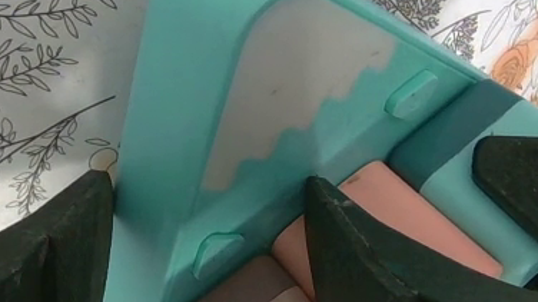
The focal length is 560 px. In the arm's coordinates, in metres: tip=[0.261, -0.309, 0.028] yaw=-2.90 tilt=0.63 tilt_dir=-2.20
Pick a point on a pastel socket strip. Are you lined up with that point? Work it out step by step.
Pastel socket strip: pixel (232, 119)
Spot straight below the gripper: (205, 184)
Gap right in the image ≈ -0.006 m, after correcting for the viewing angle (in raw pixels, the point is right of the landing spot)
Gap up in the image ≈ 0.031 m
Image right, in the arm's axes = (cos(yaw), sin(yaw)) = (cos(-2.90), sin(-2.90)) = (-0.971, -0.239)
Image up, in the arm's axes = (-sin(yaw), cos(yaw)) = (0.239, -0.971)
Move = gap right × image right + gap up × image up = -0.006 × (-0.971, -0.239) + 0.031 × (0.239, -0.971) = (0.013, -0.029) m
Goal = tip + move = (0.261, -0.309) + (0.013, -0.029) = (0.274, -0.338) m
Distance to move = √(0.013² + (-0.029)²) = 0.032 m
Lined up (within 0.02 m)? 0.032 ≥ 0.02, so no
